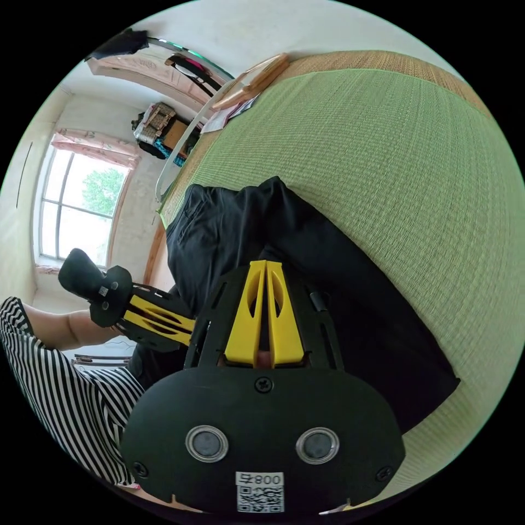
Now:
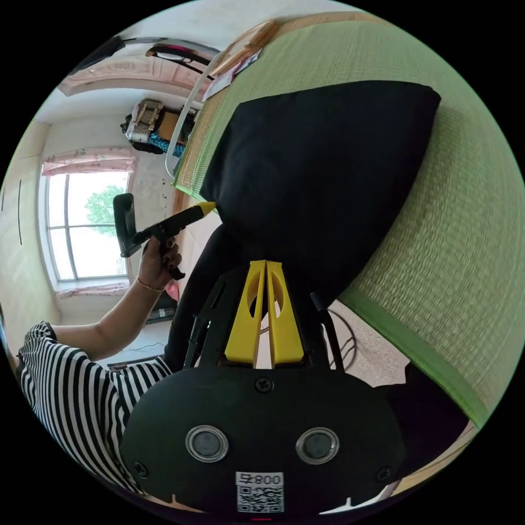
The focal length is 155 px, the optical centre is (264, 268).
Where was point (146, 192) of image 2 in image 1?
[141, 192]
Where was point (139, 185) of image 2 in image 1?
[136, 183]
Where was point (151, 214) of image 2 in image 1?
[141, 214]
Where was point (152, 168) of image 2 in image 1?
[152, 170]
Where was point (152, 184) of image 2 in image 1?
[148, 186]
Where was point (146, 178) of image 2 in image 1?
[144, 178]
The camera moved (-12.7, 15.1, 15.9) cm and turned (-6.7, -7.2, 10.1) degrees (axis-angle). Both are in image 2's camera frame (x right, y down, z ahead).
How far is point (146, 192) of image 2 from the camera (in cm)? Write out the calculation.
Match in image 1: (141, 192)
Lens distortion: too large to triangulate
Depth by eye ≈ 277.2 cm
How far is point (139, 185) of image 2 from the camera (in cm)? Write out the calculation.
Match in image 1: (136, 183)
Lens distortion: too large to triangulate
Depth by eye ≈ 256.2 cm
